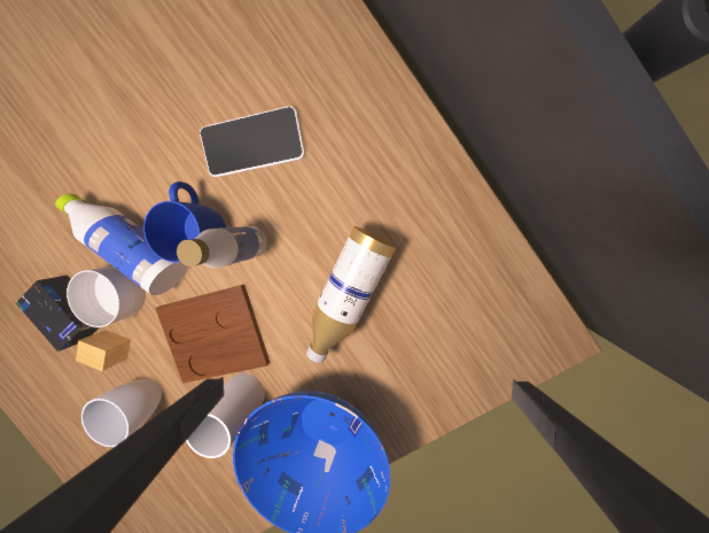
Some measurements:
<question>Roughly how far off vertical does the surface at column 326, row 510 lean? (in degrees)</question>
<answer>31</answer>
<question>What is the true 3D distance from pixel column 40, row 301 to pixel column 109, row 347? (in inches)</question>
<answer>5</answer>
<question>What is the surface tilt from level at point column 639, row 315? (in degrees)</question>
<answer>90</answer>
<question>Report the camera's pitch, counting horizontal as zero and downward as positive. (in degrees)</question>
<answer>76</answer>
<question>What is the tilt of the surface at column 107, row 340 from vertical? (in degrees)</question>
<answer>0</answer>
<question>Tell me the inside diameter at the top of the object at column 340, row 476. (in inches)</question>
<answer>8</answer>
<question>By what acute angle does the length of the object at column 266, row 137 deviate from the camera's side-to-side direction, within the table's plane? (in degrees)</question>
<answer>10</answer>
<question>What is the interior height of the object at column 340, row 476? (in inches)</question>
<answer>4</answer>
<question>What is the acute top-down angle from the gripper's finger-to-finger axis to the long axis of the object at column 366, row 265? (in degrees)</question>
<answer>64</answer>
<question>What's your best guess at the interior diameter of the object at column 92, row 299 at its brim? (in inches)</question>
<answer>3</answer>
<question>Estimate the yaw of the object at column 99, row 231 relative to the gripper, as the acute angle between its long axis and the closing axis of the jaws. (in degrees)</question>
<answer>36</answer>
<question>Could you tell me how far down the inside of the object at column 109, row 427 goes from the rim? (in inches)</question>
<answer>3</answer>
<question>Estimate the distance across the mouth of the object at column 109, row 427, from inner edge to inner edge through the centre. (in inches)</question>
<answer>3</answer>
